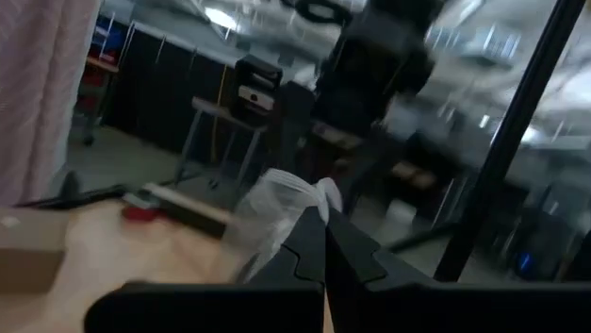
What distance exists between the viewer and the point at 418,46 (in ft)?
0.681

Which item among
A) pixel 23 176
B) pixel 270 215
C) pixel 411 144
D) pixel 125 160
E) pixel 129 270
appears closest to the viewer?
pixel 270 215

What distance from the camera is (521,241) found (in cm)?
436.3

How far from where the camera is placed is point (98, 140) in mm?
4041

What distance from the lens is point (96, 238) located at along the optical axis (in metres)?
0.477

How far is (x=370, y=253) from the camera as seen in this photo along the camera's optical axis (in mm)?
71

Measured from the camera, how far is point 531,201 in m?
4.350

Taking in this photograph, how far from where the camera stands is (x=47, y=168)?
1.211 meters

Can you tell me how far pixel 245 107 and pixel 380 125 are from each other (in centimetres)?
11.0

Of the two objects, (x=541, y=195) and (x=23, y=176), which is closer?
(x=23, y=176)

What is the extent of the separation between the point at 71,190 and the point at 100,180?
258.8 cm

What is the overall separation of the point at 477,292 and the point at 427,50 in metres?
0.208

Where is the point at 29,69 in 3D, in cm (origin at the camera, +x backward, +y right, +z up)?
(-100.9, -88.3, 32.2)

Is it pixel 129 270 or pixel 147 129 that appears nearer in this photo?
pixel 129 270

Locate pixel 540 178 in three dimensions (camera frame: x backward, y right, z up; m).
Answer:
(-4.333, 3.530, -0.178)

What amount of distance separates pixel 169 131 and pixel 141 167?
1.173m

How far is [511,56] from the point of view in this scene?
3.234 meters

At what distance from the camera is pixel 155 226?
593 mm

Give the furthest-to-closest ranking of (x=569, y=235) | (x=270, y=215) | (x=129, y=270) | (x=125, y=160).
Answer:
(x=569, y=235) > (x=125, y=160) > (x=129, y=270) > (x=270, y=215)

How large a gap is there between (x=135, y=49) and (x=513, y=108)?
5.301 meters

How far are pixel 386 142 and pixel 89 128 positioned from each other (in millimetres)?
4414

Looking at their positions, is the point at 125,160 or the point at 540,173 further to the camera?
the point at 540,173

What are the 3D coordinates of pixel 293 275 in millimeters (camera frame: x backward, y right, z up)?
(-61, 0, -22)
